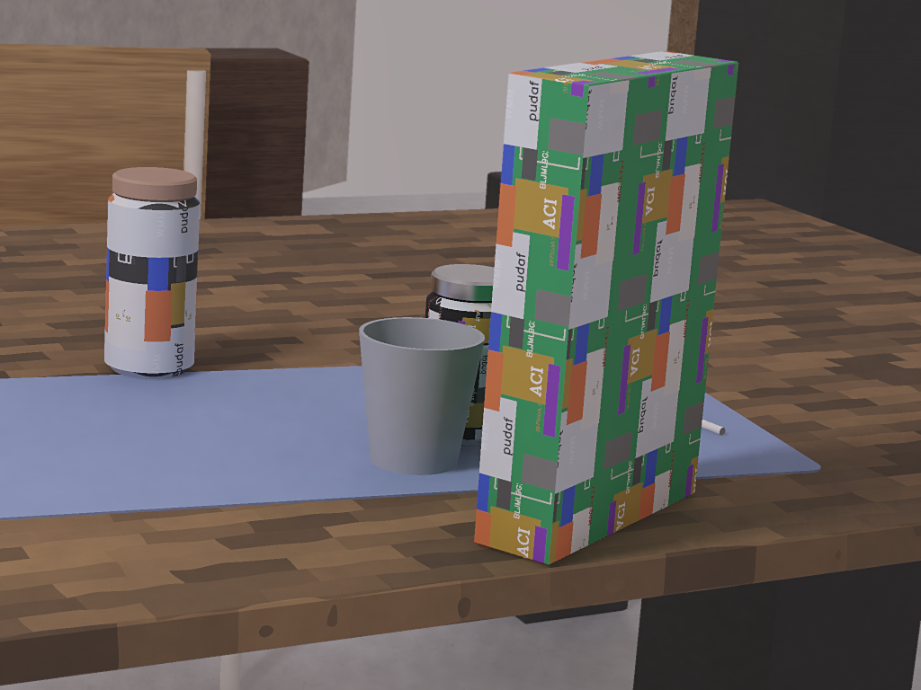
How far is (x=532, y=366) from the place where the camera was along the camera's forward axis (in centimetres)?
126.9

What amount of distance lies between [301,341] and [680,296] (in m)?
0.476

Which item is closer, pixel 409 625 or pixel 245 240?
pixel 409 625

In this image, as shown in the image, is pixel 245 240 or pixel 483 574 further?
pixel 245 240

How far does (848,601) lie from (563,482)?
4.881ft

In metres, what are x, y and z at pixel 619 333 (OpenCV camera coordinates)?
(0.097, -0.007, 1.303)

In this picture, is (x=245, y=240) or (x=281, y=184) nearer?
(x=245, y=240)

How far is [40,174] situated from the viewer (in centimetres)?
308.6

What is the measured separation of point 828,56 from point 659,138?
4.061ft

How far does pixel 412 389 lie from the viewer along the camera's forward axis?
4.634 feet

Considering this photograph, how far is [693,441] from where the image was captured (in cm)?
142.1

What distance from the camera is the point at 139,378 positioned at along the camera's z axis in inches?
63.47

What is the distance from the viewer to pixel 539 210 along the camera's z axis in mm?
1247

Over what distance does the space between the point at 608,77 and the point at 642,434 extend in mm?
241

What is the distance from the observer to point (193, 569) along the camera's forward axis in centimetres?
124.9

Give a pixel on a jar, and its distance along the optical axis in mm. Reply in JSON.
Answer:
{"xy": [151, 272], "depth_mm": 1586}

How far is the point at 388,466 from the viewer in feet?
4.725

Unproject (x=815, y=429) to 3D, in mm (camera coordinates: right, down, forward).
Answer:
(268, 63, 1611)
